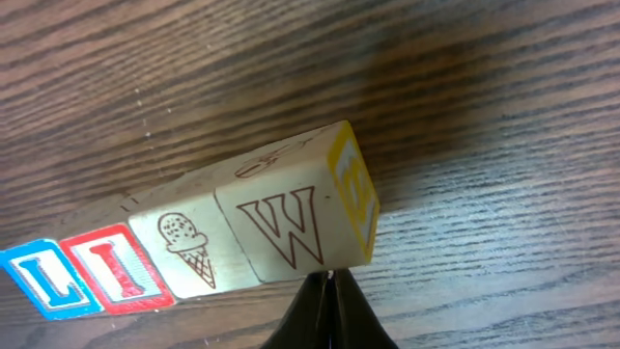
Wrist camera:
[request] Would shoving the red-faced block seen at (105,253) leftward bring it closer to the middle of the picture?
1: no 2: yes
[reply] 1
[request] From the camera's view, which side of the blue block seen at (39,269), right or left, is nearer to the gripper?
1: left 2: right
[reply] 2
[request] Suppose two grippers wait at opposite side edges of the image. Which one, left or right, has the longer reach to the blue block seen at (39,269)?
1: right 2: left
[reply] 1
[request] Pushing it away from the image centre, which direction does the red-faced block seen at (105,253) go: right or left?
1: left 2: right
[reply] 1
